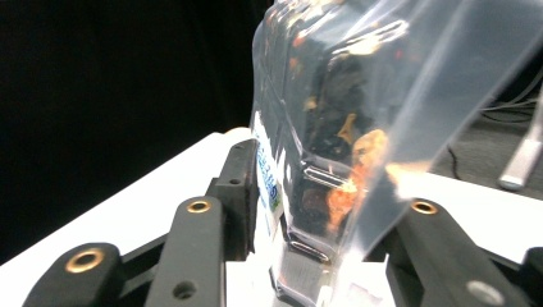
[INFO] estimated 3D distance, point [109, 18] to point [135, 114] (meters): 0.34
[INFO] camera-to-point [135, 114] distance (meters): 1.07
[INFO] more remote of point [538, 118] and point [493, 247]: point [538, 118]
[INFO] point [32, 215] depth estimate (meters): 0.91
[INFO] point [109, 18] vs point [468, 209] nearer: point [468, 209]
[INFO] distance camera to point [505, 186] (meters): 1.07
